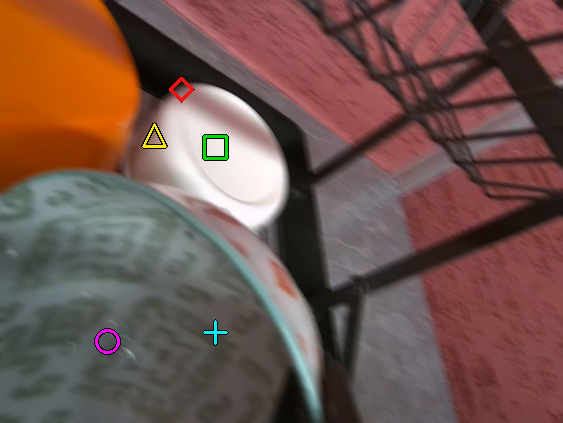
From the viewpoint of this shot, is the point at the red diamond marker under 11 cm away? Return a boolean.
false
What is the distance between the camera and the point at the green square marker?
~22.2 cm
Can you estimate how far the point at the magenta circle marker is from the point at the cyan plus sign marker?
~4.2 cm
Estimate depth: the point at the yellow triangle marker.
~20.6 cm
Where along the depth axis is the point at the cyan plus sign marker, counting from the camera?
~14.0 cm
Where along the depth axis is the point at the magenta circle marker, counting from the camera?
~14.4 cm
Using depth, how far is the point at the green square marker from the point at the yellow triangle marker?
~3.6 cm
